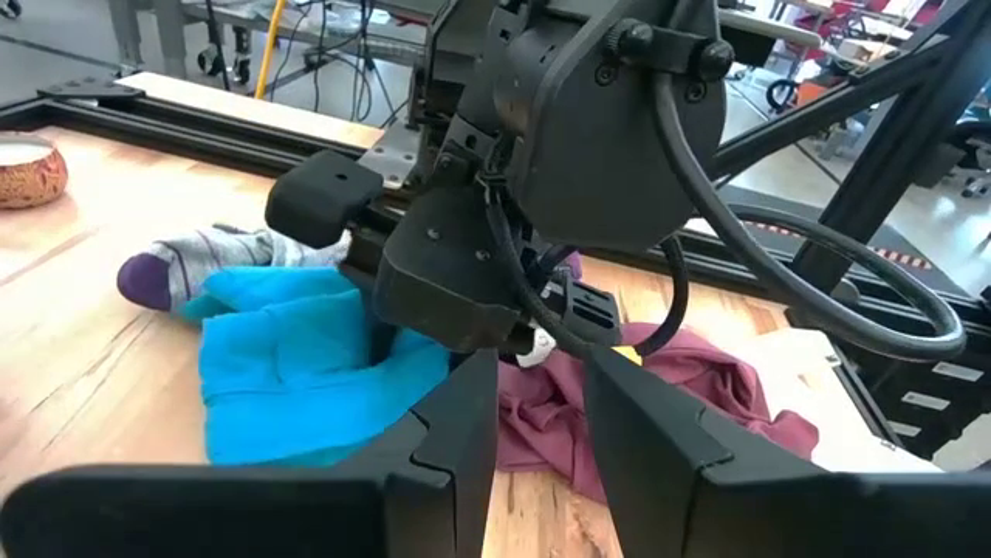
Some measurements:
Q: pointing at the cloth at 301,402: required horizontal and vertical move
[A] 10.4cm right / 7.7cm down
[B] 10.4cm right / 7.7cm up
[C] 10.4cm left / 7.7cm up
[D] 10.4cm left / 7.7cm down
A: [D]
Q: Compute the depth of the cloth at 301,402 in camera coordinates.
[A] 23.6cm
[B] 101.1cm
[C] 48.8cm
[D] 209.4cm
A: [A]
